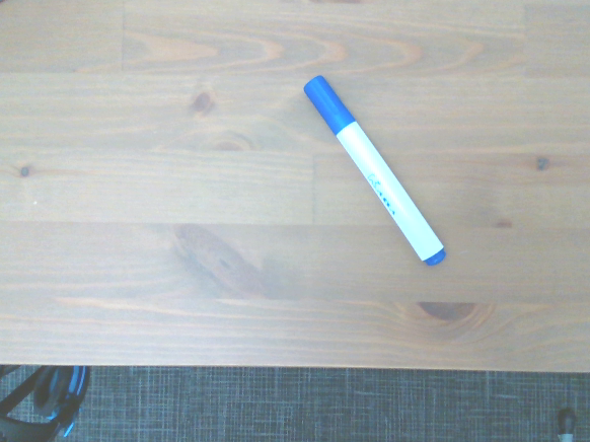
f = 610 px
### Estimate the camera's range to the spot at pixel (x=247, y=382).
1.024 m

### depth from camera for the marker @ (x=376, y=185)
0.360 m

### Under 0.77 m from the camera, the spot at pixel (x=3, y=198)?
Yep

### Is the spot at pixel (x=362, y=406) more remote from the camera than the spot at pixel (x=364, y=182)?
Yep

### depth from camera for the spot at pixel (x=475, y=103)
0.375 m

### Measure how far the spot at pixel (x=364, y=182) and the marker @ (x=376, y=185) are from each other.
0.014 m

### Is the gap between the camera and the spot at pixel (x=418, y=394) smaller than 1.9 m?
Yep

